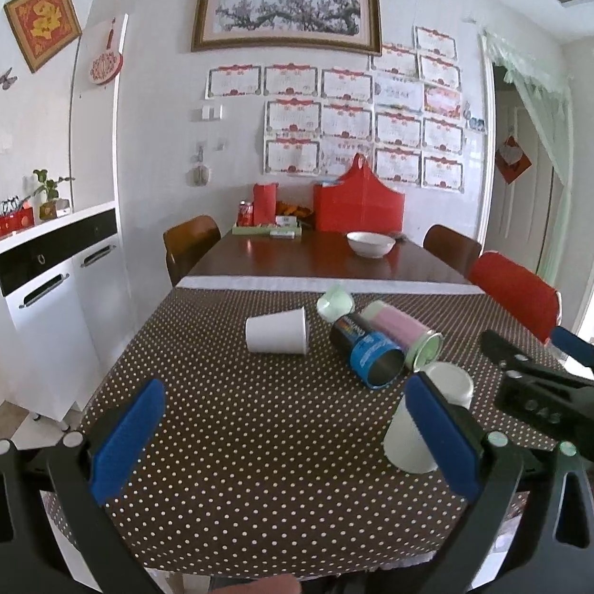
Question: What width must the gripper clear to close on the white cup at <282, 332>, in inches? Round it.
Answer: 2in

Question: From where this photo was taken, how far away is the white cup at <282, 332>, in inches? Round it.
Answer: 17in

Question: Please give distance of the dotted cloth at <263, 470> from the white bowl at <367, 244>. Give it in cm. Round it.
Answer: 80cm

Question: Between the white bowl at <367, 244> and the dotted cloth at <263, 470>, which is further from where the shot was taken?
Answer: The white bowl

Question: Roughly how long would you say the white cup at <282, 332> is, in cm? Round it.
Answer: 9cm

